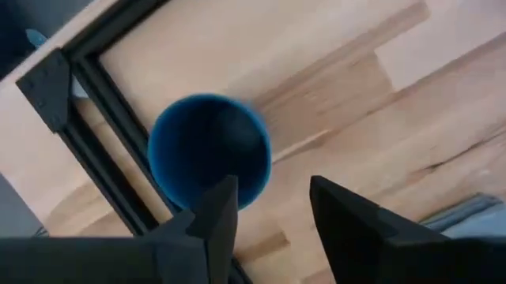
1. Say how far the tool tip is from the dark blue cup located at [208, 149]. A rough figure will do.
roughly 16 centimeters
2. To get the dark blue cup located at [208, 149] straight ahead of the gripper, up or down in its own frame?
down
